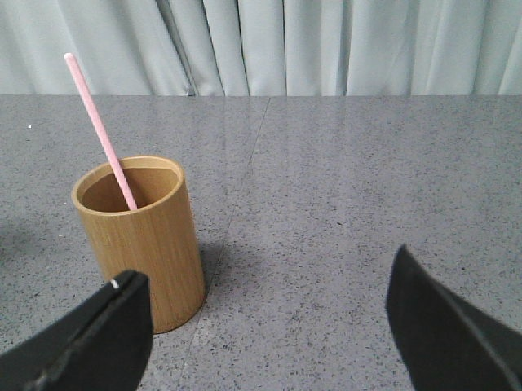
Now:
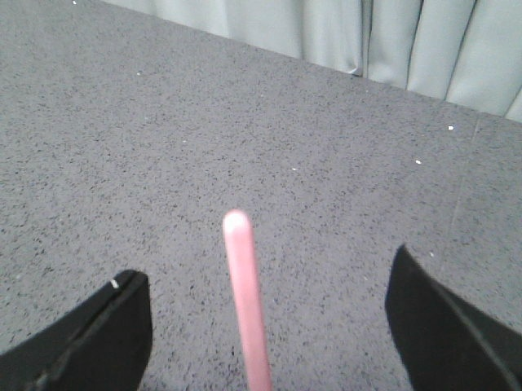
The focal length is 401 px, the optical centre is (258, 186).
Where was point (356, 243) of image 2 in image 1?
[197, 169]
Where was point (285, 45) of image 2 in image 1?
[139, 88]
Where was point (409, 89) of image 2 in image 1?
[226, 95]
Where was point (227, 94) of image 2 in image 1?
hidden
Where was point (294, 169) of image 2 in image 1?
[153, 147]
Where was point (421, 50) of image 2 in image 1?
[222, 66]
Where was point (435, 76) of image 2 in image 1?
[237, 81]
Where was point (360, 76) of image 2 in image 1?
[194, 95]
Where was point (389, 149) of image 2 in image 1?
[216, 124]
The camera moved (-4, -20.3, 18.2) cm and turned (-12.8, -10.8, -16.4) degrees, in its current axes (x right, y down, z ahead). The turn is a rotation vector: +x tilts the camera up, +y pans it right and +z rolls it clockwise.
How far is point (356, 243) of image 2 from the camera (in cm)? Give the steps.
Match in image 1: (197, 169)
Lens distortion: small
Without the rotation = (197, 169) rotated by (12.8, 10.8, 16.4) degrees = (292, 72)
Parallax in y = 72 − 243 = -171 px
Pixels from centre = 72 − 186 = -114 px
Depth = (focal length × move down − pixels from centre × move ahead) ÷ parallax = (401 × (-20.3) − (-114) × 18.2) ÷ (-171) = (-8140.3 − (-2074.8)) ÷ (-171) = -6065.5 ÷ (-171) = 35.5 cm
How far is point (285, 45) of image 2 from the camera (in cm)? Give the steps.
Match in image 1: (139, 88)
Lens distortion: small
Without the rotation = (139, 88) rotated by (12.8, 10.8, 16.4) degrees = (257, -30)
Parallax in y = -30 − 45 = -75 px
Pixels from centre = -30 − 186 = -216 px
Depth = (focal length × move down − pixels from centre × move ahead) ÷ parallax = (401 × (-20.3) − (-216) × 18.2) ÷ (-75) = (-8140.3 − (-3931.2)) ÷ (-75) = -4209.1 ÷ (-75) = 56.1 cm
